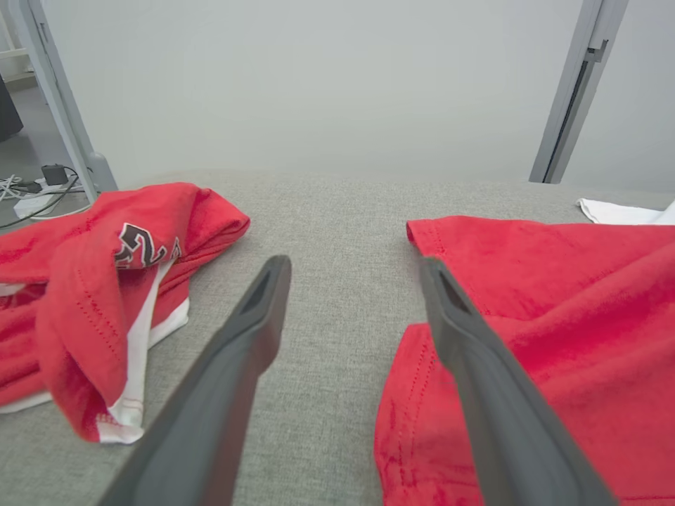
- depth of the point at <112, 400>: 15.3 cm
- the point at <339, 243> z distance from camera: 28.3 cm
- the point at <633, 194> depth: 35.5 cm
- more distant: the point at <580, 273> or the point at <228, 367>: the point at <580, 273>
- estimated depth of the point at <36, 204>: 119.2 cm
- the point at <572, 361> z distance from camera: 16.5 cm
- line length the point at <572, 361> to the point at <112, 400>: 21.4 cm
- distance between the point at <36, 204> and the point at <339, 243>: 136.1 cm
